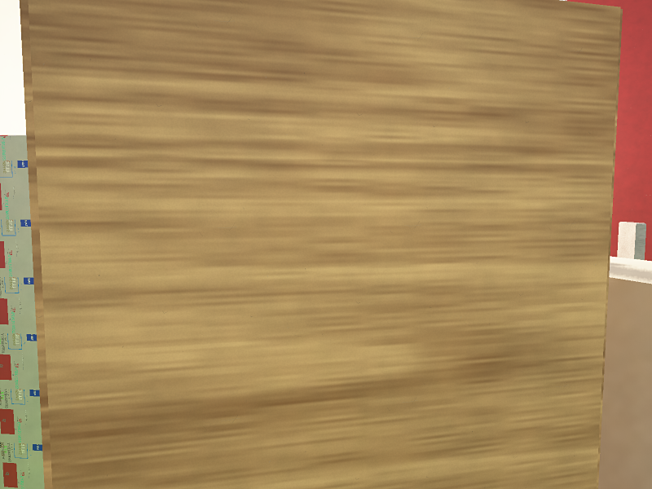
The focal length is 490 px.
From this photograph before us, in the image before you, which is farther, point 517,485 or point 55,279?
point 517,485

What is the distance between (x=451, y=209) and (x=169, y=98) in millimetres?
175

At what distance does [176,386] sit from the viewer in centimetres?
27.1

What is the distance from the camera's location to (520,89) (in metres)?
0.30

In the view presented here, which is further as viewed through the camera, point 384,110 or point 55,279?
point 384,110

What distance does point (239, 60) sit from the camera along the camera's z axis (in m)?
0.26

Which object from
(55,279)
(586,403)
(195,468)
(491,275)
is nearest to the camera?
(55,279)

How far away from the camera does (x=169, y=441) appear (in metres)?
0.27

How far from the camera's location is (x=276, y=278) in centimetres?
27.9

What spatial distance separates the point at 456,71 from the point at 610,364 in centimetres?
33.0

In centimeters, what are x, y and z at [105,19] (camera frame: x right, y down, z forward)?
(-11.2, -11.5, 24.7)

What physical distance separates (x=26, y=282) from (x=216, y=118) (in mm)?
1712

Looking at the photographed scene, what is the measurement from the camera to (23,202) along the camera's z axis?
163.9 centimetres

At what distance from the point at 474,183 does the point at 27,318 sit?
5.893 feet

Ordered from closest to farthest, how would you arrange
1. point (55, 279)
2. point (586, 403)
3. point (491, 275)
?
point (55, 279) → point (491, 275) → point (586, 403)

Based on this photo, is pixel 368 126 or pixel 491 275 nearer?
pixel 368 126

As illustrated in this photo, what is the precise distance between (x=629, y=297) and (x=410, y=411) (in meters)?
0.26

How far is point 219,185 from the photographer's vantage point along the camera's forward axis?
0.876ft

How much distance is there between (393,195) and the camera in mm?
291

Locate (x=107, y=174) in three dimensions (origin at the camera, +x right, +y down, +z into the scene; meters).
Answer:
(-0.114, -0.036, 0.253)

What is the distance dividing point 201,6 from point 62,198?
0.12 m

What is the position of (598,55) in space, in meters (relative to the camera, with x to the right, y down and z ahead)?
(0.177, -0.123, 0.315)

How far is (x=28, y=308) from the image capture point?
1671 millimetres
